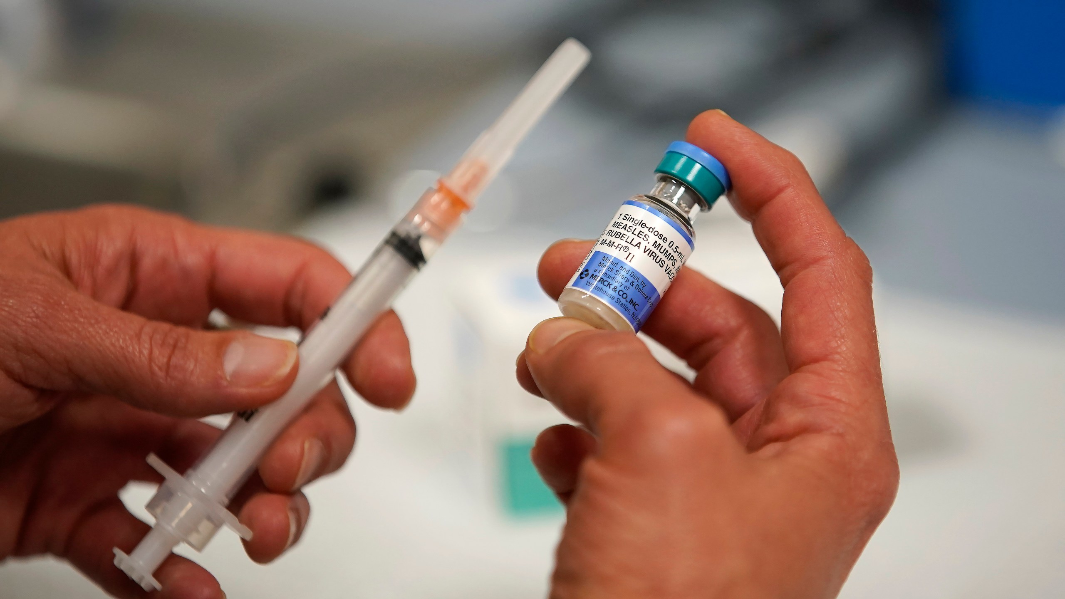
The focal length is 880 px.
the vaccine vial @ 645,242_width ... 0.014 meters
the syringe barrel @ 308,376-the blue flip-off cap @ 703,160 closer to camera ... the blue flip-off cap
the syringe @ 340,330 real-world length ... 0.145 meters
